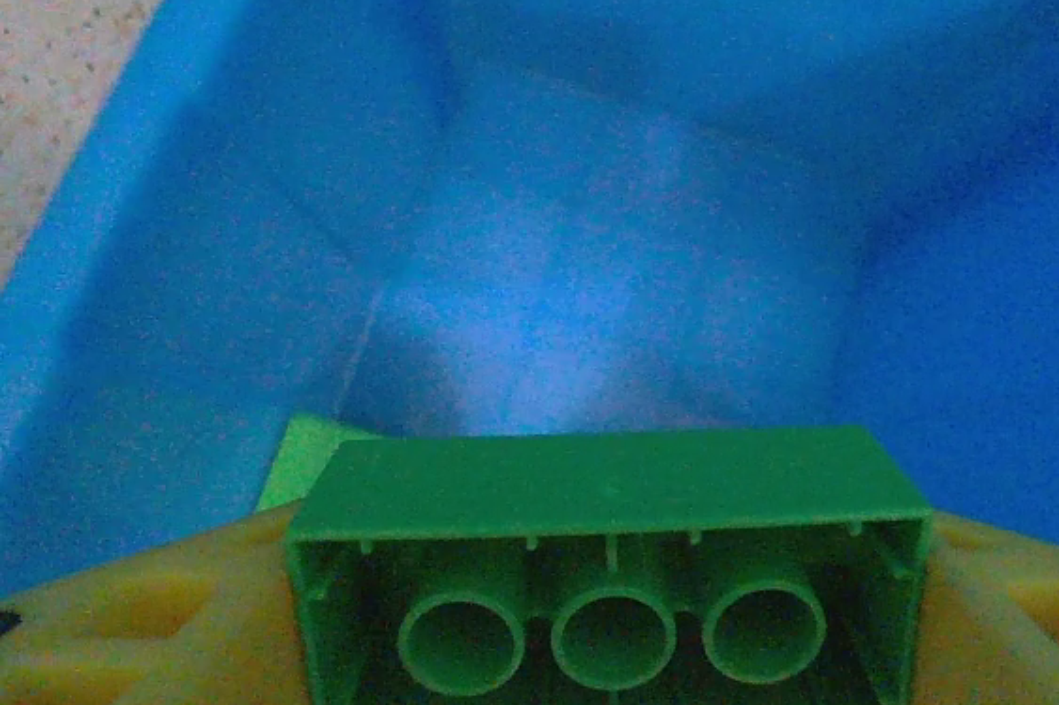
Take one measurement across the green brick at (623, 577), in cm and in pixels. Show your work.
Physical size ≈ 6.3 cm
Opposite edges: (290, 577), (922, 577)
Size in the image = 922 - 290 = 632 px
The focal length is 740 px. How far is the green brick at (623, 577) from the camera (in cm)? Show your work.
Depth = focal length · physical size / size in the image = 740 · 6.3 / 632 = 7.4 cm
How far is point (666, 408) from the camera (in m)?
0.198
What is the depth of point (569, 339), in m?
0.201
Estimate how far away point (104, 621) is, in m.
0.066
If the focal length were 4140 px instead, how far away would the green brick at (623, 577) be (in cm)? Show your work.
Depth = focal length · physical size / size in the image = 4140 · 6.3 / 632 = 41.3 cm
